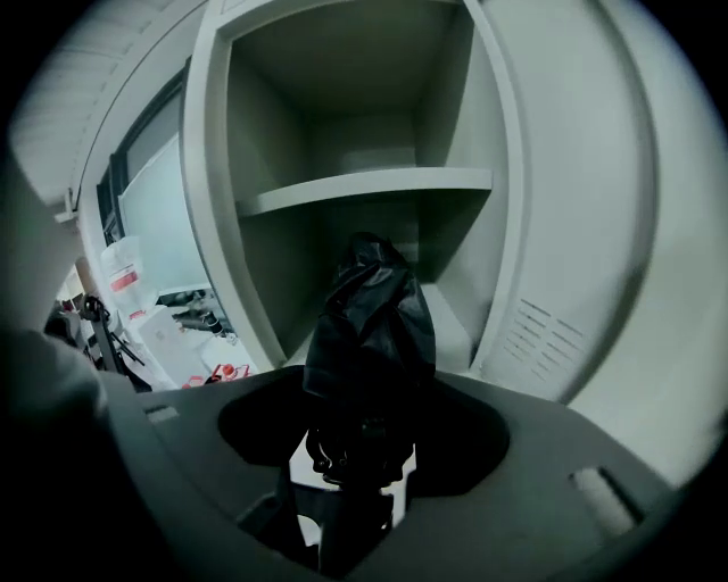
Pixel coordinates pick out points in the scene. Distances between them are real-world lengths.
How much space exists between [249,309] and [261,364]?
8.2 centimetres

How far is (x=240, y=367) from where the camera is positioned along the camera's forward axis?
0.758 meters

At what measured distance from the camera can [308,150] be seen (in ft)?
1.309

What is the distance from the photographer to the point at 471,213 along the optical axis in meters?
0.190

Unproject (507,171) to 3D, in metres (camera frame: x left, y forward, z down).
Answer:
(-0.126, 0.108, -0.102)

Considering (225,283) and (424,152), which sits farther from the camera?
(424,152)

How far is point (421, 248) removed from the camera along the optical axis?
1.527 feet

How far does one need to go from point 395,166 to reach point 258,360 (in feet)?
1.787

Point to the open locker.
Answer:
(499, 172)

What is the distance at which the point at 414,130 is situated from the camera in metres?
0.366

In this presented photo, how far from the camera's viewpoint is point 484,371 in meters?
0.161

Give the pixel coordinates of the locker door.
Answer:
[551, 329]

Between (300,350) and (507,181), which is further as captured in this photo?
(300,350)

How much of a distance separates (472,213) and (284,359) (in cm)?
31.4

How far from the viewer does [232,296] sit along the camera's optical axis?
150 millimetres

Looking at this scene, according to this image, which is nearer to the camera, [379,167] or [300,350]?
[300,350]

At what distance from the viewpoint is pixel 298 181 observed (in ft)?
1.113

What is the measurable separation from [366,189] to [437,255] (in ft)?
0.809

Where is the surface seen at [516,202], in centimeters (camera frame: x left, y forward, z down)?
(-11.9, 10.1, -6.6)

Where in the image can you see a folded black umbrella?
(371, 329)

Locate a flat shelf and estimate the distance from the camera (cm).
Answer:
(375, 181), 14.6 cm
